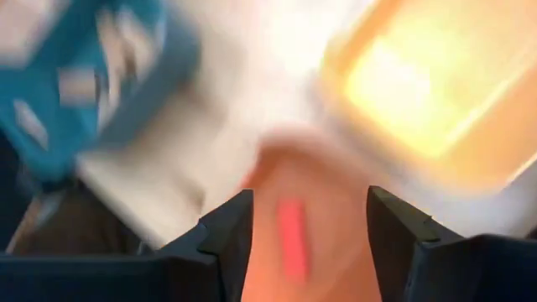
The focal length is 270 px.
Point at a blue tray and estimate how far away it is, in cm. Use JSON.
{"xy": [70, 50], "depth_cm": 31.2}
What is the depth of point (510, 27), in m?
0.21
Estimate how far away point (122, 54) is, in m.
0.29
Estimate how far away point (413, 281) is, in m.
0.06
